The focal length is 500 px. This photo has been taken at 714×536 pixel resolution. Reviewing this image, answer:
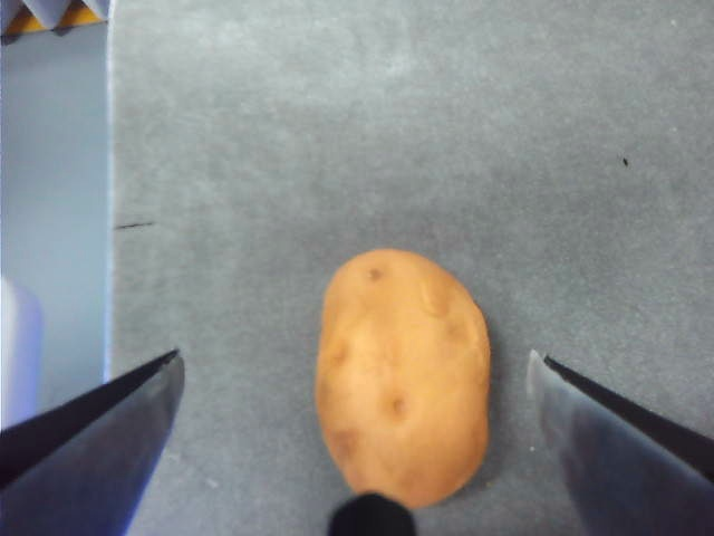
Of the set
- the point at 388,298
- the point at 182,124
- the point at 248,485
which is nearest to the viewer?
the point at 388,298

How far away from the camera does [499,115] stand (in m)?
0.251

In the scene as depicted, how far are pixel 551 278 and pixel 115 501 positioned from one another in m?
0.183

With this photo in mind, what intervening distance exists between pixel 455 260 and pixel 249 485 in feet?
0.414

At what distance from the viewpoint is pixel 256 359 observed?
214mm

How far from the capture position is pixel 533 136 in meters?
0.246

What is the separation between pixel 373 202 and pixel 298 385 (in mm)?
90

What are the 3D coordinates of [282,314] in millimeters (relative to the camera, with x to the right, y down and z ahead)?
(-37, 21, 221)

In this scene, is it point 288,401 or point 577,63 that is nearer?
point 288,401

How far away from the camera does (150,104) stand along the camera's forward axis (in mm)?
263

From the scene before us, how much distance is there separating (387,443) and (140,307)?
5.22 inches

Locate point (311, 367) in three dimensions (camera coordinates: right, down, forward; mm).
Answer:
(-23, 43, 212)

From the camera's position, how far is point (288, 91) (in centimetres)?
26.3

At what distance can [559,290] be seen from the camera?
0.716 ft

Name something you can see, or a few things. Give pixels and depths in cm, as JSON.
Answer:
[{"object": "potato", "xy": [402, 374], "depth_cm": 15.3}, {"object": "grey table", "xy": [336, 134], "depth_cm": 25.2}]

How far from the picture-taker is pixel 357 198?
239 mm

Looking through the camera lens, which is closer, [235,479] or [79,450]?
[79,450]

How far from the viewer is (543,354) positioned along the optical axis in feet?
0.686
